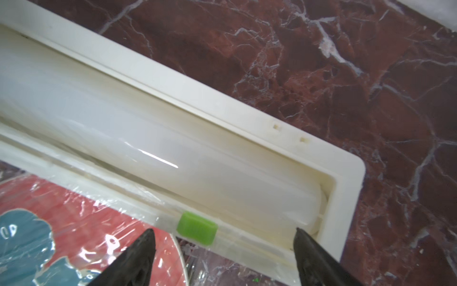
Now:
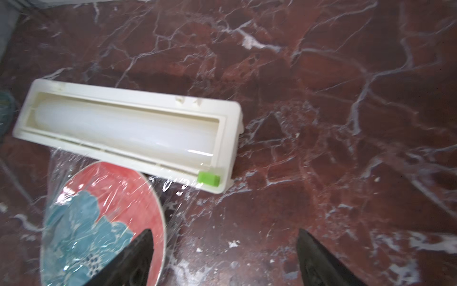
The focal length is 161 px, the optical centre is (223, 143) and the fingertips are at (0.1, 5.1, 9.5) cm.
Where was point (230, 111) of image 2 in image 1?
[351, 170]
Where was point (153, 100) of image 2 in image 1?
[222, 107]
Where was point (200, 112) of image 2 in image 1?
[304, 158]
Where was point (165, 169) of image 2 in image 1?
[240, 246]
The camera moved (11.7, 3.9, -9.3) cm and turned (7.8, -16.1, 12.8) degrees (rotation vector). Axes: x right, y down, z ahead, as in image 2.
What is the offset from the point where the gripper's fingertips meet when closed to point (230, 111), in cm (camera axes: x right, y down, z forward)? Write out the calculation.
Match in image 1: (351, 170)
Lens distortion: small
Without the rotation = (351, 170) rotated by (-7.8, 16.1, -12.8) degrees = (462, 160)
Parallax in x = 462 - 230 = 232 px
Pixels from centre = 462 - 223 = 239 px
Depth = (focal length * move right - pixels from centre * move ahead) / parallax = (161 * 11.7 - 239 * (-9.3)) / 232 = (1883.7 - (-2222.7)) / 232 = 4106.4 / 232 = 17.7 cm
Right of the camera ~ 0.8 cm
Down from the camera ~ -3.3 cm
Offset = (right, down, depth) - fingertips = (0.8, -3.3, 17.7) - (0.1, 5.1, 9.5) = (0.7, -8.4, 8.2) cm
Between the fingers? no
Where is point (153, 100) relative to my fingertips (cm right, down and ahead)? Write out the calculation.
Match in image 1: (222, 107)
Lens distortion: small
Without the rotation = (222, 107) rotated by (-7.8, 16.1, -12.8) degrees = (262, 125)
Parallax in x = 262 - 153 = 109 px
Pixels from centre = 262 - 223 = 39 px
Depth = (focal length * move right - pixels from centre * move ahead) / parallax = (161 * 11.7 - 39 * (-9.3)) / 109 = (1883.7 - (-362.7)) / 109 = 2246.4 / 109 = 20.6 cm
Right of the camera ~ -8.9 cm
Down from the camera ~ -5.2 cm
Offset = (right, down, depth) - fingertips = (-8.9, -5.2, 20.6) - (0.1, 5.1, 9.5) = (-9.0, -10.3, 11.1) cm
Between the fingers? no
